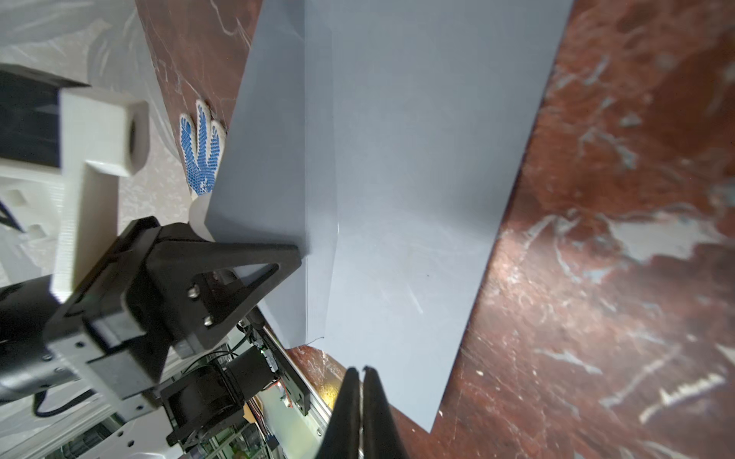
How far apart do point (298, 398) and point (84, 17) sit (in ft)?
1.92

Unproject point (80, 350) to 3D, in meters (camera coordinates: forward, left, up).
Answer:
(0.105, 0.113, -0.045)

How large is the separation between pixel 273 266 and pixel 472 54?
5.96 inches

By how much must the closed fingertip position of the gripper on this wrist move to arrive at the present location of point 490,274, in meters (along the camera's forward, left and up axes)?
(0.025, -0.060, 0.032)

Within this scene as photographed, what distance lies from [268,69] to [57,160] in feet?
0.32

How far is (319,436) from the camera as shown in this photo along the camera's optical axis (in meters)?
0.41

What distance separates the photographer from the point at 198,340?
0.15 metres

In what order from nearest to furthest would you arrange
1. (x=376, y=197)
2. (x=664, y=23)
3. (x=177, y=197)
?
(x=664, y=23) → (x=376, y=197) → (x=177, y=197)

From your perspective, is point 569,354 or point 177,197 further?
point 177,197

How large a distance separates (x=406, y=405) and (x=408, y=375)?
34 mm

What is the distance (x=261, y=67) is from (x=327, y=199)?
7.9 centimetres

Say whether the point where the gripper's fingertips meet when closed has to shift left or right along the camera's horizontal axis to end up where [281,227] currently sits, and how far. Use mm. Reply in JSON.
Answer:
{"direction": "left", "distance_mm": 51}

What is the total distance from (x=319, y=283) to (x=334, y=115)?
11.9 cm

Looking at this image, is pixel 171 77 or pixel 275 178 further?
pixel 171 77

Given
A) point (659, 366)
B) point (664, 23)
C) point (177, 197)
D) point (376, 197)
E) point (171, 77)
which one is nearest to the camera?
point (664, 23)

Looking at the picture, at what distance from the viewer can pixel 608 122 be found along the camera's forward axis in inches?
3.05

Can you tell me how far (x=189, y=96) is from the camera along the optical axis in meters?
0.32

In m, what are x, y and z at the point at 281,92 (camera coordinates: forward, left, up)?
(0.144, 0.043, 0.072)

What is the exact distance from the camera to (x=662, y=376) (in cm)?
8.9

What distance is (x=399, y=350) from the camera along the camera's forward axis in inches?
7.43

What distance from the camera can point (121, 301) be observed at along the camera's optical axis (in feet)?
0.36

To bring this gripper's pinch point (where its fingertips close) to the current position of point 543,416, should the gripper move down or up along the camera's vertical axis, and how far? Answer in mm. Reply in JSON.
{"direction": "down", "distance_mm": 34}

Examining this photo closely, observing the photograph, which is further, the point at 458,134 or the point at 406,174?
the point at 406,174

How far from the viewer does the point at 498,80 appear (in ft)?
0.30

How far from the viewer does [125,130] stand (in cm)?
10.9

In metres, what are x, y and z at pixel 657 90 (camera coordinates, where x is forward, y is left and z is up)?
(0.069, -0.080, 0.035)

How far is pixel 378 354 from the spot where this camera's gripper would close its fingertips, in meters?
0.12
